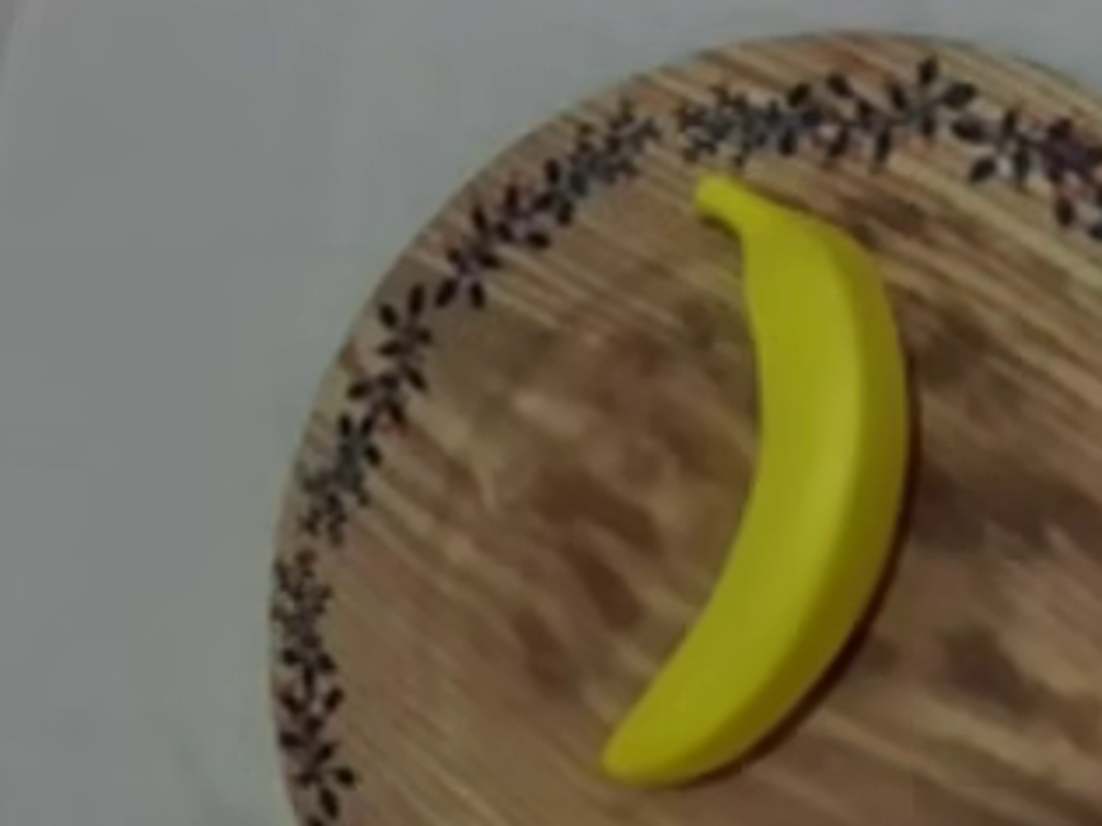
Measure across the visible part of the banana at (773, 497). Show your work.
True span ~ 13.9 cm
Endpoints: (730, 762), (819, 223)
Span in the image = sqrt((819 - 730)**2 + (762 - 223)**2) = 546 px
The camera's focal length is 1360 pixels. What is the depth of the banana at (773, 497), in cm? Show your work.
Distance from the camera = focal length * true span / span in the image = 1360 * 13.9 / 546 = 34.6 cm
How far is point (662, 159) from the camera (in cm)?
36.6
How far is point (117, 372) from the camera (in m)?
0.458
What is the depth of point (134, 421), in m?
0.455
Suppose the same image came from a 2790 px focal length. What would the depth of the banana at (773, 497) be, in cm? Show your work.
Distance from the camera = focal length * true span / span in the image = 2790 * 13.9 / 546 = 71.0 cm
